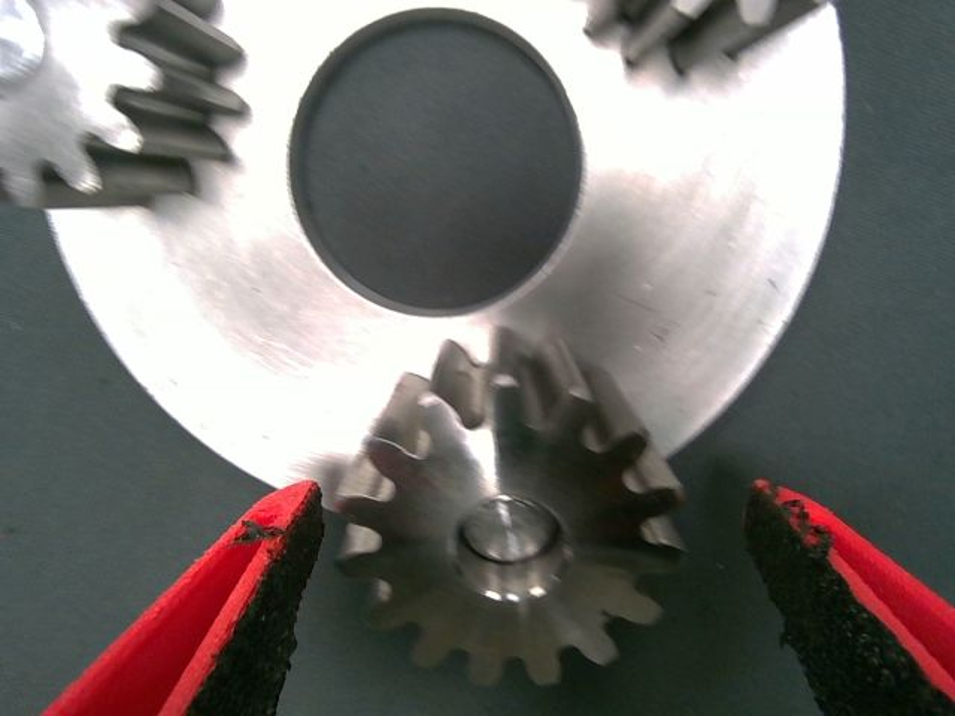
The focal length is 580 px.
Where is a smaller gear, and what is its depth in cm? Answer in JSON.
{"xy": [509, 492], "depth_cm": 8.1}
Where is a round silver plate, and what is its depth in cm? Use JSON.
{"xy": [675, 279], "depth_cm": 10.3}
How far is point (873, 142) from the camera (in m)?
0.102
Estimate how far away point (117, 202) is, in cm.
8.8
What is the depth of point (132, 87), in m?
0.071
